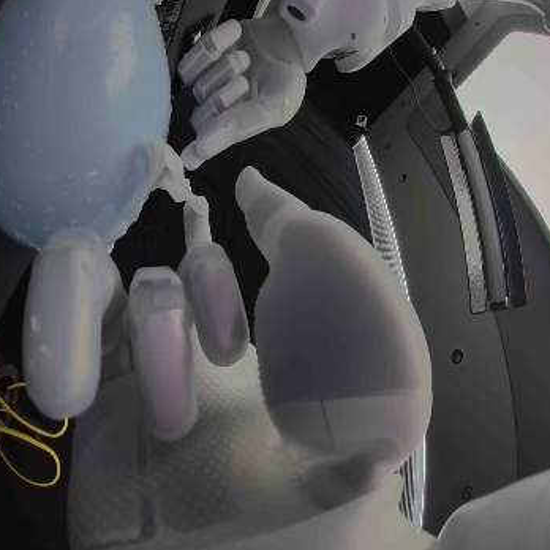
Say whether the spot at pixel <362, 98> is located less than 5 m from the camera that shot this. Yes
Can you estimate how far the spot at pixel <408, 266> is from the spot at pixel <392, 101>? 1.99 m
dist the spot at pixel <400, 176> to the spot at pixel <369, 204>? 0.42 m
